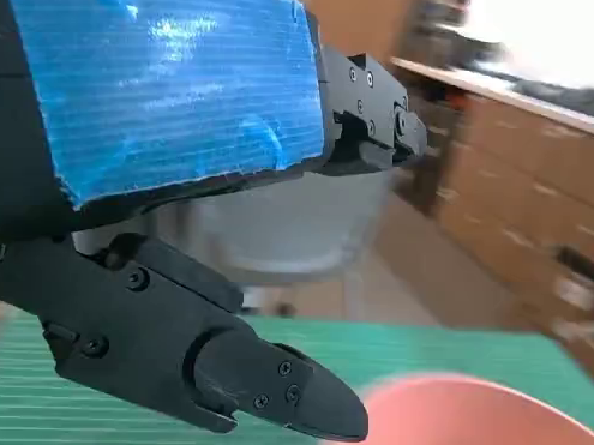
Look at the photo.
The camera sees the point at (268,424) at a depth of 35.7cm.
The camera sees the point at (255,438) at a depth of 34.2cm.
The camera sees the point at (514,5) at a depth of 251.2cm.
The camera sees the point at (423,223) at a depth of 267.3cm.
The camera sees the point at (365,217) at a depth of 92.6cm.
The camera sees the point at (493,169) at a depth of 229.2cm.
